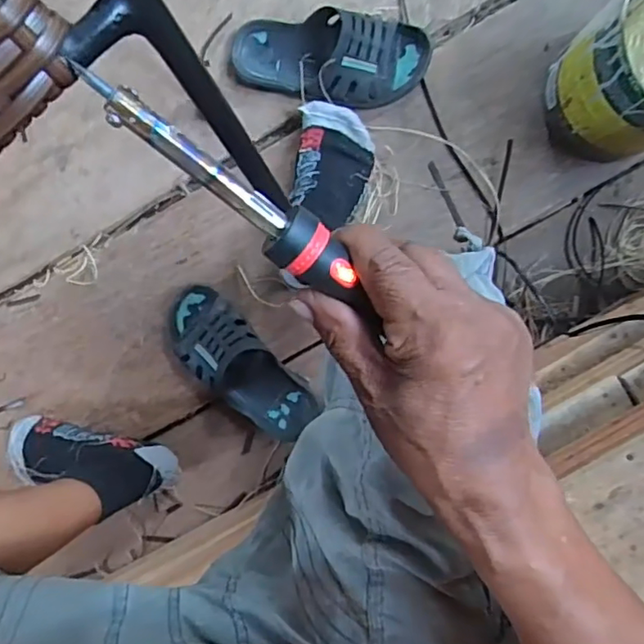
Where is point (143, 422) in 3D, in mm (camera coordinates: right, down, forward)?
(-246, 139, 791)

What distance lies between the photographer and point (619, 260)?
75.8cm

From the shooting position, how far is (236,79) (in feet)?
2.47

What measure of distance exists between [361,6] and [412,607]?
0.71 meters

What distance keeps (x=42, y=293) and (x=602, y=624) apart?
75.8cm

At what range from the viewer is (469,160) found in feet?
2.43

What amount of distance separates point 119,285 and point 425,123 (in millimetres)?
452

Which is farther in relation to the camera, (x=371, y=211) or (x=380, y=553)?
(x=371, y=211)

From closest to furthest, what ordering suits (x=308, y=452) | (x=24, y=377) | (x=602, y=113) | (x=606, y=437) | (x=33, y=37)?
(x=33, y=37)
(x=308, y=452)
(x=606, y=437)
(x=602, y=113)
(x=24, y=377)

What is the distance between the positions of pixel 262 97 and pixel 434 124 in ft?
0.74

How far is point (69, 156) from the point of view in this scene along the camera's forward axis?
30.64 inches

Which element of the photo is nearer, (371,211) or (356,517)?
(356,517)

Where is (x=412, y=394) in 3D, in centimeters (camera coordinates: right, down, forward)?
(3.4, 2.7, 21.9)

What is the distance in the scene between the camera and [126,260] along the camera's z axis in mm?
776

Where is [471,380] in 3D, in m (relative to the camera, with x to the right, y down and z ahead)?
(0.055, 0.022, 0.214)

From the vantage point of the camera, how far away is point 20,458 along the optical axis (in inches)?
30.13

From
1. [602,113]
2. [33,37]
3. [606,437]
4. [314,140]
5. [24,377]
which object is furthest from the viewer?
[24,377]

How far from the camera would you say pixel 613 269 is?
0.76 metres

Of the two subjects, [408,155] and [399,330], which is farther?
[408,155]

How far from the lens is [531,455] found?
242 millimetres

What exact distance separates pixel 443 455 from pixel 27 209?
0.71 meters

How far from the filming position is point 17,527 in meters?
0.56

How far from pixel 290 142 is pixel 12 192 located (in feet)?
1.24
